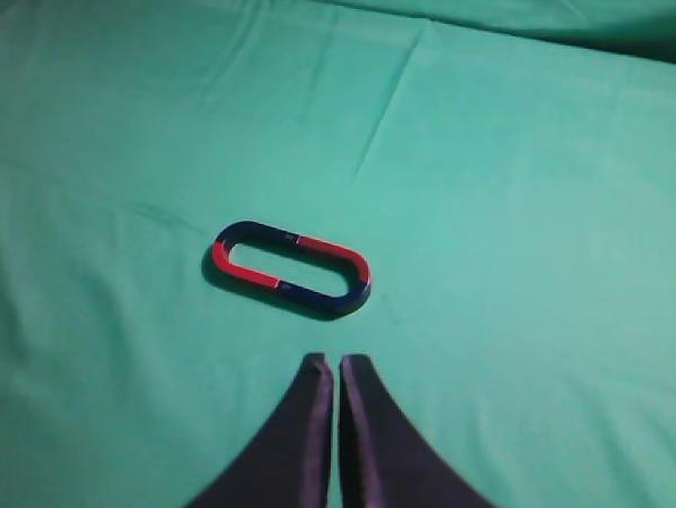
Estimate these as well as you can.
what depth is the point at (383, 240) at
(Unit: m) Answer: 0.558
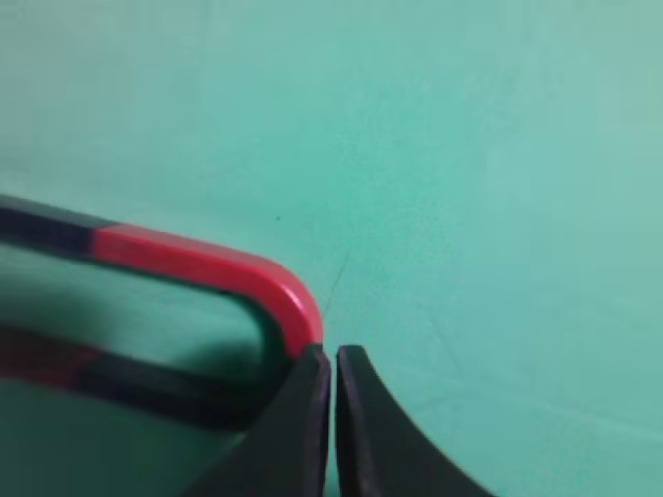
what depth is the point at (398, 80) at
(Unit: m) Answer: 0.173
